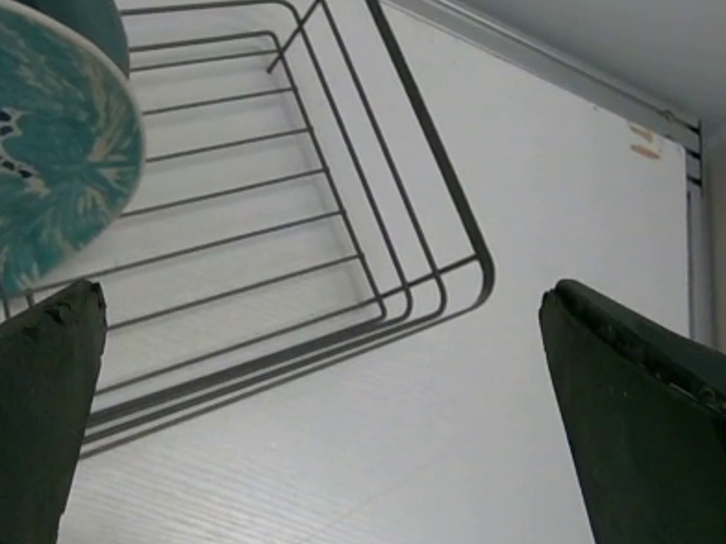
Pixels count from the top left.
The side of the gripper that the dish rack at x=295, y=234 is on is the left.
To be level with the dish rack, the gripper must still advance 20.0 cm.
